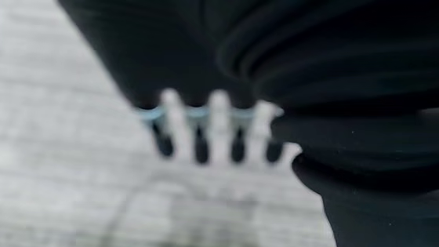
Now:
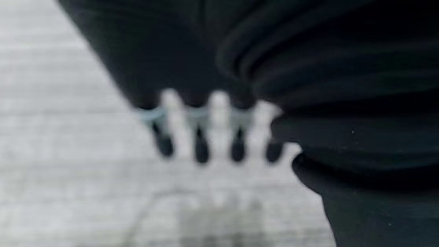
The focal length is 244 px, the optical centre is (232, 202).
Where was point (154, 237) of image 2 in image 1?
[154, 237]
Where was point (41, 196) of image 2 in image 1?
[53, 174]
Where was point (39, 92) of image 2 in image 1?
[71, 68]
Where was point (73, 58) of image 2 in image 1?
hidden
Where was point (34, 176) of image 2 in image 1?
[51, 152]
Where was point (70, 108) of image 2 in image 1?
[97, 89]
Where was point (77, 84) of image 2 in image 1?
hidden
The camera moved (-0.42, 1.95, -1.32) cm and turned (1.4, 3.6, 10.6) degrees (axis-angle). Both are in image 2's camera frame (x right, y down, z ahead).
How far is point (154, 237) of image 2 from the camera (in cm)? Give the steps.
Match in image 1: (154, 237)
Lens distortion: small
With the camera's turn undone = (154, 237) rotated by (-1.4, -3.6, -10.6) degrees = (145, 259)
Parallax in y = 259 - 237 = 22 px
Pixels from centre = 259 - 202 = 57 px
Depth = (focal length * move down - pixels from centre * move ahead) / parallax = (244 * 1.95 - 57 * (-1.32)) / 22 = (475.8 - (-75.24)) / 22 = 551.04 / 22 = 25.0 cm
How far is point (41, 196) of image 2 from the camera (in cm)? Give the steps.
Match in image 1: (53, 174)
Lens distortion: small
With the camera's turn undone = (53, 174) rotated by (-1.4, -3.6, -10.6) degrees = (27, 215)
Parallax in y = 215 - 196 = 19 px
Pixels from centre = 215 - 202 = 13 px
Depth = (focal length * move down - pixels from centre * move ahead) / parallax = (244 * 1.95 - 13 * (-1.32)) / 19 = (475.8 - (-17.16)) / 19 = 492.96 / 19 = 25.9 cm
